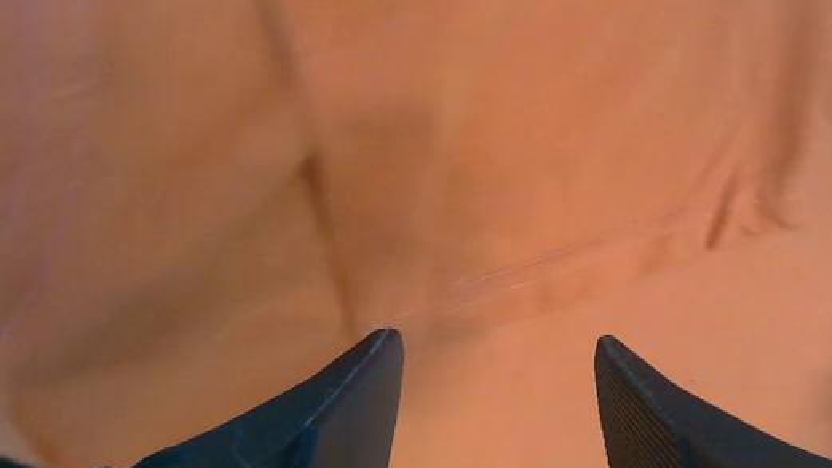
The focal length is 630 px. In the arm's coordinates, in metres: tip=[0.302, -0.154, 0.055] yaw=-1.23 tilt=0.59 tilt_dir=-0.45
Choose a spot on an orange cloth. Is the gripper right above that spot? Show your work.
Orange cloth: at (700, 122)
Where the gripper would land: (437, 279)
Error right in the image: about 0.086 m
Error up in the image: about 0.037 m
Image right, in the arm's axes = (cos(yaw), sin(yaw)) = (cos(-1.23), sin(-1.23)) = (0.334, -0.942)
Image up, in the arm's axes = (-sin(yaw), cos(yaw)) = (0.942, 0.334)
Move = error right * image right + error up * image up = 0.086 * (0.334, -0.942) + 0.037 * (0.942, 0.334) = (0.064, -0.069) m
New position = tip + move = (0.302, -0.154) + (0.064, -0.069) = (0.366, -0.223) m
Length of the move = sqrt(0.064^2 + (-0.069)^2) = 0.094 m
Lined up (within 0.02 m)? 0.094 >= 0.02, so no
